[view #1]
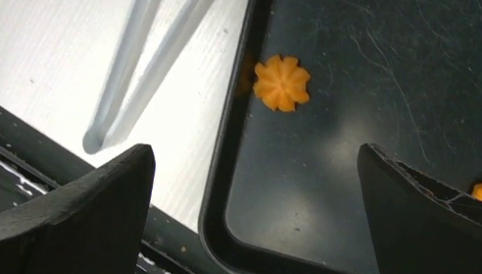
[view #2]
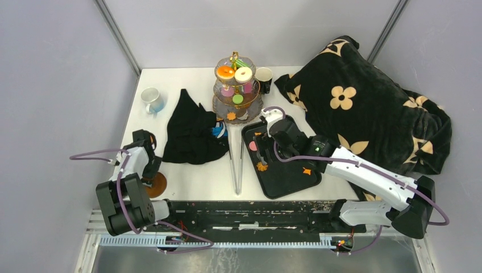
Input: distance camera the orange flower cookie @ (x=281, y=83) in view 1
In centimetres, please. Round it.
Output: 31 cm
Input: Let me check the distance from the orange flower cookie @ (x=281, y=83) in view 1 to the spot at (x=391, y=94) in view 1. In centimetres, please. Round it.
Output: 8 cm
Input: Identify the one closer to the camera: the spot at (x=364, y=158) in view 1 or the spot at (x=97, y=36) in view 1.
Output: the spot at (x=364, y=158) in view 1
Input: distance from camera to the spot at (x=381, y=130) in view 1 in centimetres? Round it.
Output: 32 cm
